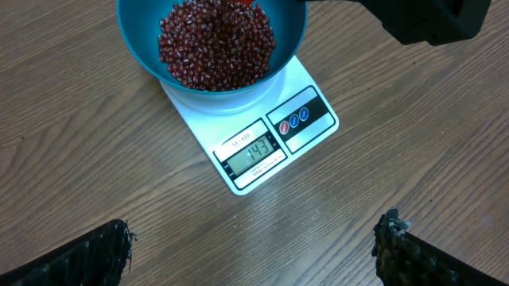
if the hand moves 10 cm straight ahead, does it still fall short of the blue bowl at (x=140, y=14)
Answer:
Yes
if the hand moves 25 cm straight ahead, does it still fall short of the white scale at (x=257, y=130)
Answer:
No
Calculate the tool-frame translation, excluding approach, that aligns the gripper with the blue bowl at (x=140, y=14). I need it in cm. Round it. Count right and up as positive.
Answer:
-11, 8
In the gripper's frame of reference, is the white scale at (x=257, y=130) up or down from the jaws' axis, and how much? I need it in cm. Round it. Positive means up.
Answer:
-4
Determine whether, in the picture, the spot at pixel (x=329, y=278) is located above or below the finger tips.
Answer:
Below
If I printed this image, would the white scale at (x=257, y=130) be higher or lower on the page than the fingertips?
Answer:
Higher
